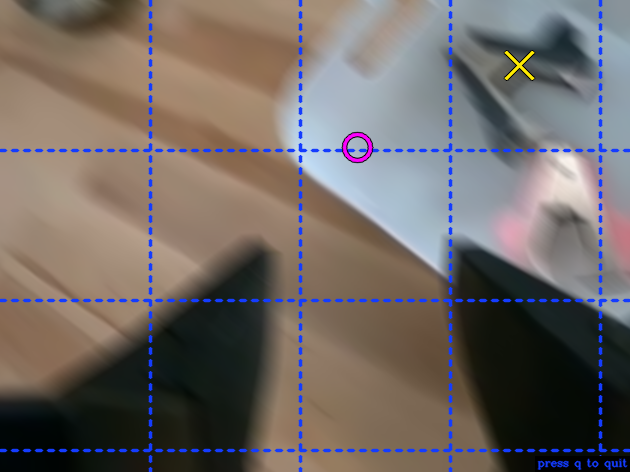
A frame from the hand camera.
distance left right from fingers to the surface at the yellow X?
7 cm right
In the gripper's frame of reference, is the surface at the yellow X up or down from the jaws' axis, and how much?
1 cm up
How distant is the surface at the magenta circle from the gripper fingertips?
About 14 cm
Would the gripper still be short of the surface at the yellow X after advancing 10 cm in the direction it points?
Yes
